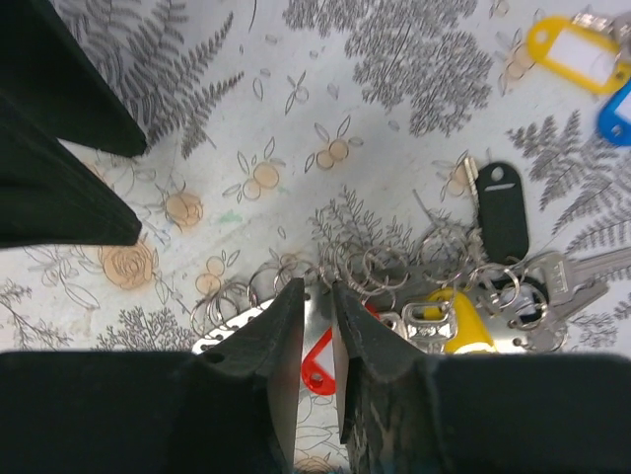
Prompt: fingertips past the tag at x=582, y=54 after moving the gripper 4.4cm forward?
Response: No

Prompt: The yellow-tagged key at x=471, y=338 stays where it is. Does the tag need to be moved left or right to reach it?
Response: Left

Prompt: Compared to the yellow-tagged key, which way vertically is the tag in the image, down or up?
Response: Up

